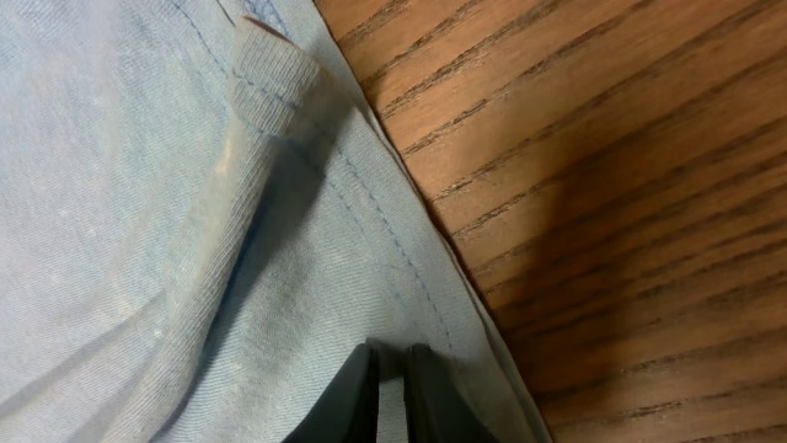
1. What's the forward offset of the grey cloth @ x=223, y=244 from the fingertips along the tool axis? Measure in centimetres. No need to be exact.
2
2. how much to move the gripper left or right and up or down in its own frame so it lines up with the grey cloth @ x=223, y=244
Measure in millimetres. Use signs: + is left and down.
[42, -23]
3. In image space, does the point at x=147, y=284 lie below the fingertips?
no
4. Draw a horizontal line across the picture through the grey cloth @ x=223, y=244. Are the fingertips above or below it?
below
